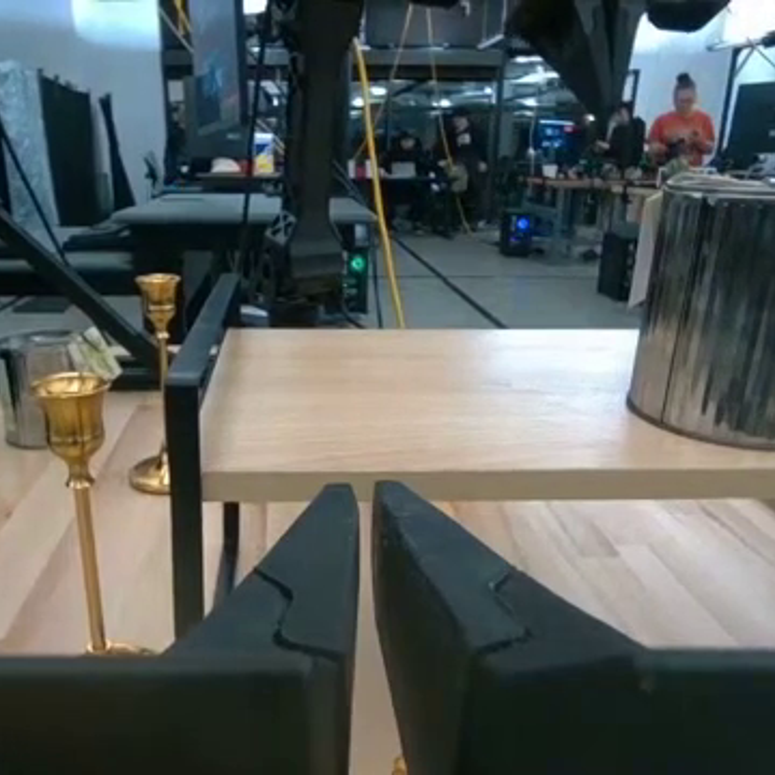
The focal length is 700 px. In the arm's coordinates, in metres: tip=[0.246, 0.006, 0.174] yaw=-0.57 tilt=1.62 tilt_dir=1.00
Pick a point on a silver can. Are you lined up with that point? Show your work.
Silver can: pixel (771, 246)
Where the gripper would land if it went straight down: below the picture
Offset right in the picture ≈ 0.147 m
Offset up in the picture ≈ 0.139 m
Picture right, in the arm's axes = (cos(yaw), sin(yaw)) = (cos(-0.57), sin(-0.57)) = (0.842, -0.540)
Picture up, in the arm's axes = (-sin(yaw), cos(yaw)) = (0.540, 0.842)
Move = offset right × picture right + offset up × picture up = 0.147 × (0.842, -0.540) + 0.139 × (0.540, 0.842) = (0.199, 0.038) m
New position = tip + move = (0.246, 0.006) + (0.199, 0.038) = (0.445, 0.044) m
Distance to move = √(0.199² + 0.038²) = 0.203 m
Lined up (within 0.02 m)? 0.203 ≥ 0.02, so no
